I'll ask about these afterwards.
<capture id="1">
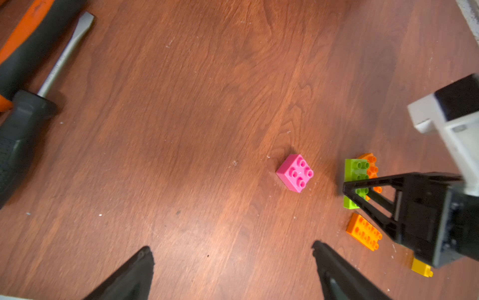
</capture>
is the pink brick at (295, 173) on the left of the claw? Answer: no
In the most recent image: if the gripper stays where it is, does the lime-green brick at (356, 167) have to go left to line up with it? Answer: yes
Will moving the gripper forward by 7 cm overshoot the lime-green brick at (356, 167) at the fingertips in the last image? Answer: no
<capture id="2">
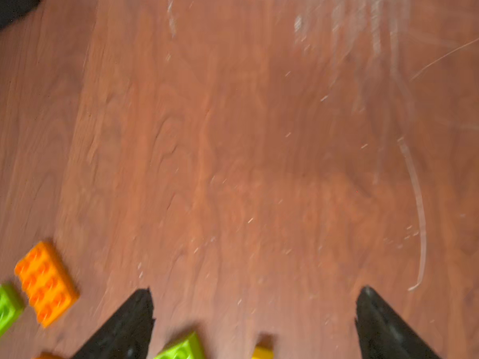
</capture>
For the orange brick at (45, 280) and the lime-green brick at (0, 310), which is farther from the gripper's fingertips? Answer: lime-green brick
